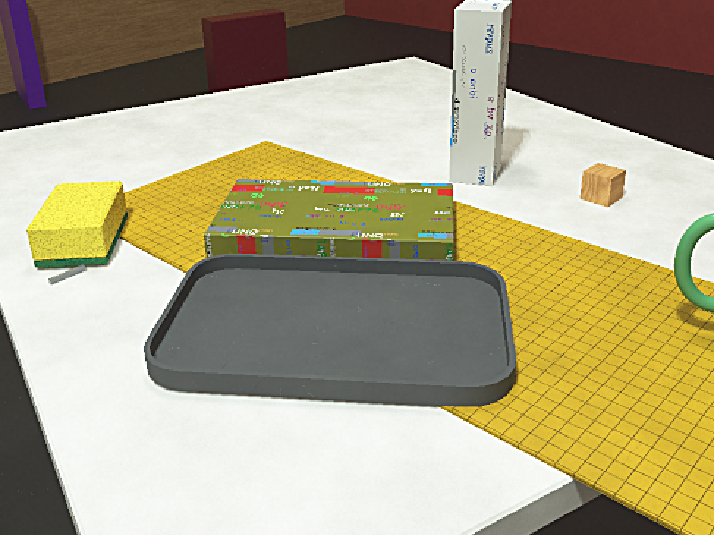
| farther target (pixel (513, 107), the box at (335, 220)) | pixel (513, 107) |
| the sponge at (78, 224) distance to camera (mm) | 611 |
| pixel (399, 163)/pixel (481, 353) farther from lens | pixel (399, 163) |
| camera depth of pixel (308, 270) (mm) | 607 |
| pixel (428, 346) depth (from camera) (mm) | 517 |
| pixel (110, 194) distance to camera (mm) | 662 |
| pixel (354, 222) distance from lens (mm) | 632 |
